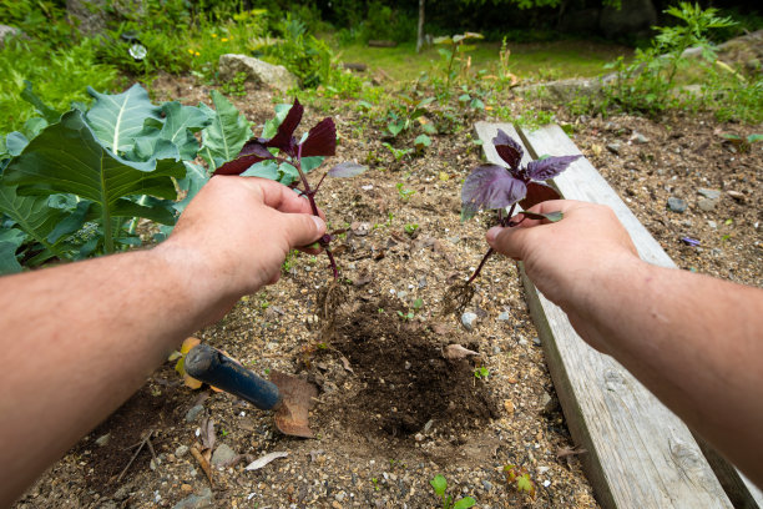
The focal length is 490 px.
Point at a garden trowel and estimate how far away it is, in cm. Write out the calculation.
Location: (256, 388)
Edge pixels: (187, 354), (307, 413)
Size in the image = sqrt((307 - 187)^2 + (413 - 354)^2) = 134 px
True size ≈ 15.6 cm
Distance = focal length * true size / size in the image = 490 * 15.6 / 134 = 57.0 cm
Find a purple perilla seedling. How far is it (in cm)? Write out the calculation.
Location: (505, 197)
Edge pixels: (444, 311), (530, 161)
Size in the image = sqrt((530 - 444)^2 + (311 - 161)^2) = 173 px
True size ≈ 17.1 cm
Distance = focal length * true size / size in the image = 490 * 17.1 / 173 = 48.4 cm
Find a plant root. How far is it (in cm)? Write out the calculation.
Location: (331, 307)
Edge pixels: (323, 339), (335, 280)
Size in the image = sqrt((335 - 323)^2 + (339 - 280)^2) = 60 px
True size ≈ 7.6 cm
Distance = focal length * true size / size in the image = 490 * 7.6 / 60 = 62.1 cm
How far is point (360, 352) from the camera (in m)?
0.715
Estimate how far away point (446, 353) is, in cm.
70.8
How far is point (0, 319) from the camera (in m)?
0.329
